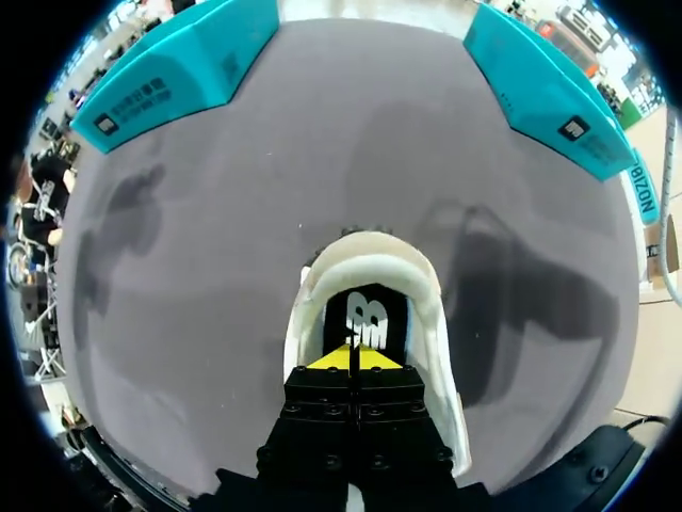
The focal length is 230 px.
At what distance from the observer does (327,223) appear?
19.5cm

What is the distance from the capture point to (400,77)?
0.762 ft

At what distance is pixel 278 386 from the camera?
17.2 centimetres

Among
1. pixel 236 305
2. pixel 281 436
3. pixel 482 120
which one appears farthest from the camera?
pixel 482 120

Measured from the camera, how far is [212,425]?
6.19 inches

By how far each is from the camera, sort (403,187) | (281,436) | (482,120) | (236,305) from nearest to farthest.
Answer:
(281,436) < (236,305) < (403,187) < (482,120)

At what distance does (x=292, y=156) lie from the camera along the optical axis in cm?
20.2

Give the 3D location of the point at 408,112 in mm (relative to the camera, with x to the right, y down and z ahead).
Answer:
(63, -180, 221)

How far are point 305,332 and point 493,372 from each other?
210mm

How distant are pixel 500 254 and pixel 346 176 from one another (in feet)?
0.58

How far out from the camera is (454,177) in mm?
211

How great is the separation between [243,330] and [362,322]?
0.413ft

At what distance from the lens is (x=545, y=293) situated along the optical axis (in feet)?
0.66

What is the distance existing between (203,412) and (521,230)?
414 millimetres

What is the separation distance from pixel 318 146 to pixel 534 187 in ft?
0.93

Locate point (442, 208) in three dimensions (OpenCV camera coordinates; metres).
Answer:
(0.085, -0.053, 0.205)

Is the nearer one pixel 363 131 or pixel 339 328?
pixel 339 328

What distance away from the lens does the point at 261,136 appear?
0.669 ft

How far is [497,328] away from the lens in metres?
0.19

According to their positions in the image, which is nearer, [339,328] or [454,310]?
[339,328]

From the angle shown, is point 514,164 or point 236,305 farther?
point 514,164

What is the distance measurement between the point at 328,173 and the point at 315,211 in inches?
1.62

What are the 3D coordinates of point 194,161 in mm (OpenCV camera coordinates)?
(-191, -119, 195)
